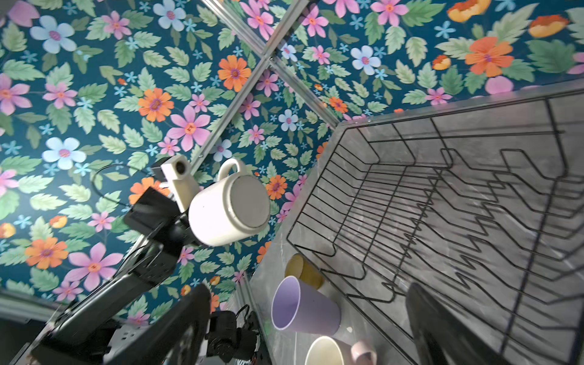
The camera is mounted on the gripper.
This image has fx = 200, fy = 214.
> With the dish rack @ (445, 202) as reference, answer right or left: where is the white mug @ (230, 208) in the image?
left
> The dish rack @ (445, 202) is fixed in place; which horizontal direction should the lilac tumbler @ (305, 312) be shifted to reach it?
right
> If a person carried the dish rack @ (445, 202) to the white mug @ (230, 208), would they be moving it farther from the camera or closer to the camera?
closer
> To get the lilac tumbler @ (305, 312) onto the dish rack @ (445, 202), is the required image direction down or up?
up
